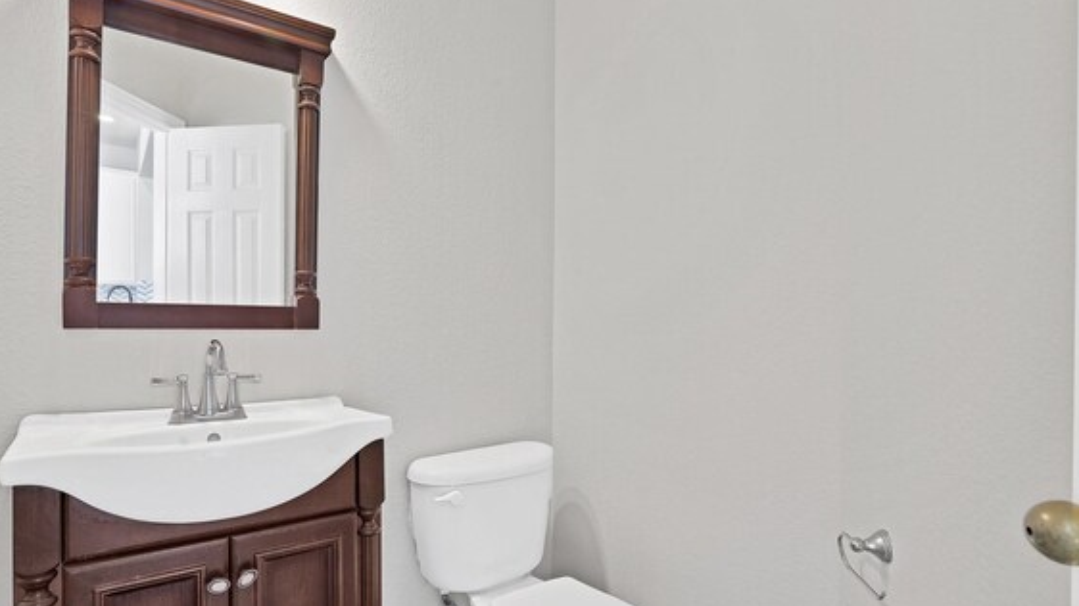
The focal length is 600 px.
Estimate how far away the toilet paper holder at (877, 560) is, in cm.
106.2
